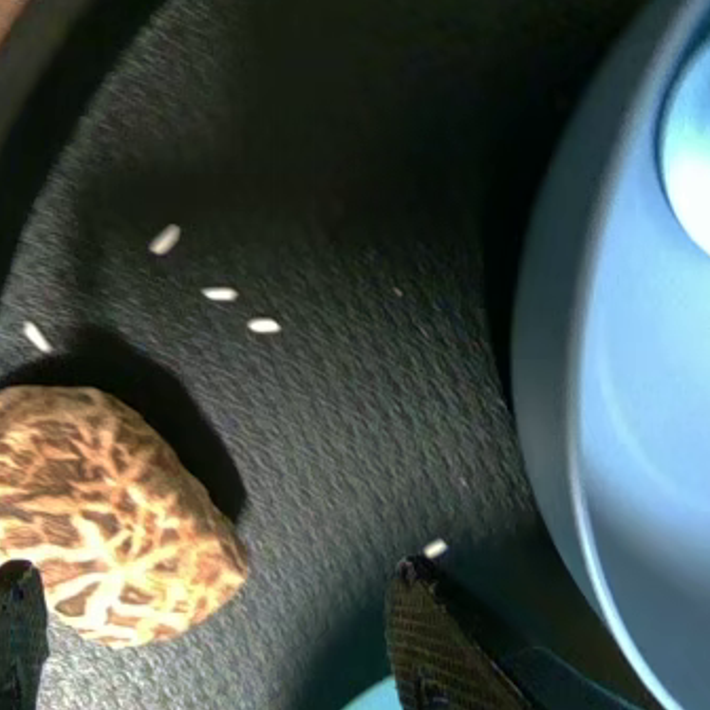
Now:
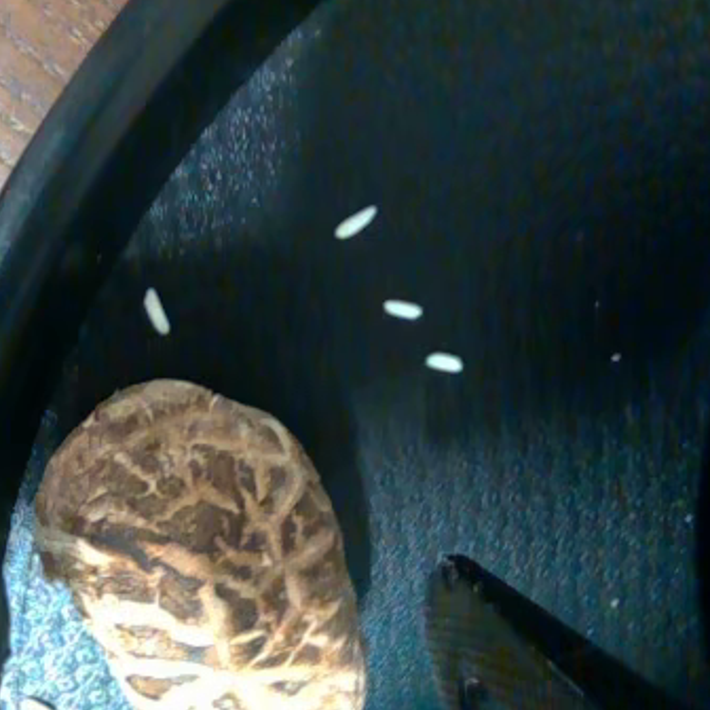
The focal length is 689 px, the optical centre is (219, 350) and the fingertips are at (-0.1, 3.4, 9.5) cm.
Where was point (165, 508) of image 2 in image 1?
[25, 474]
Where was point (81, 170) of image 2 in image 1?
out of view
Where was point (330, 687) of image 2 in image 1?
[199, 555]
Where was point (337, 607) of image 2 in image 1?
[175, 496]
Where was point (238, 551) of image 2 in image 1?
[87, 483]
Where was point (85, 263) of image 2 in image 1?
out of view
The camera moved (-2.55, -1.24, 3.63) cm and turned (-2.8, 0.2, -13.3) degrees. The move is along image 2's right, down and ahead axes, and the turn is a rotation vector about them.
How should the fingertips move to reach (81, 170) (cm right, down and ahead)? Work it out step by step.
Same point in image 1: out of view, so can't triangulate
Estimated depth ≈ 8.2 cm
Right of the camera = (x - centre x) · depth / focal length = (81 - 219) · 8.2 / 689 = -1.6 cm
Down from the camera = (y - centre y) · depth / focal length = (170 - 350) · 8.2 / 689 = -2.1 cm
Offset = (right, down, depth) - fingertips = (-1.6, -2.1, 8.2) - (-0.1, 3.4, 9.5) = (-1.5, -5.5, -1.3) cm
Between the fingers? no
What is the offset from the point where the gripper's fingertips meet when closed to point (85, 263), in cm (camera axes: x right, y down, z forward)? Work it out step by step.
Same point in image 1: out of view, so can't triangulate
Estimated depth ≈ 9.7 cm
Right of the camera = (x - centre x) · depth / focal length = (85 - 219) · 9.7 / 689 = -1.9 cm
Down from the camera = (y - centre y) · depth / focal length = (263 - 350) · 9.7 / 689 = -1.2 cm
Offset = (right, down, depth) - fingertips = (-1.9, -1.2, 9.7) - (-0.1, 3.4, 9.5) = (-1.8, -4.6, 0.2) cm
Between the fingers? no
